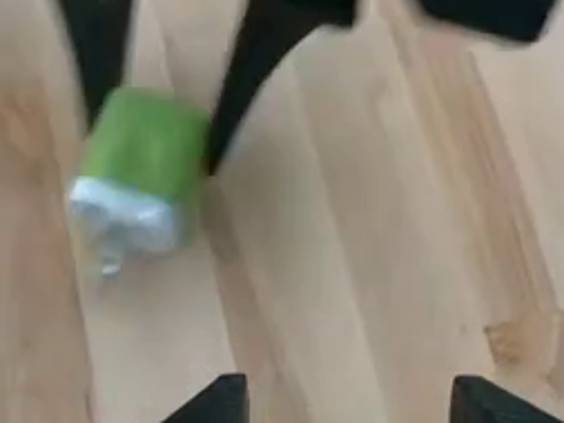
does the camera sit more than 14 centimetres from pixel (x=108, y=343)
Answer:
yes
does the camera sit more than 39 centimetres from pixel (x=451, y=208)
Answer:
no
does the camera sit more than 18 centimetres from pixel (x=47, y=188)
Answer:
yes
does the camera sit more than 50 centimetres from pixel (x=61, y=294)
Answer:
no
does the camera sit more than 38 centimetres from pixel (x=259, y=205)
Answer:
no
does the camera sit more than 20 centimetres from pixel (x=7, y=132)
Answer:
yes
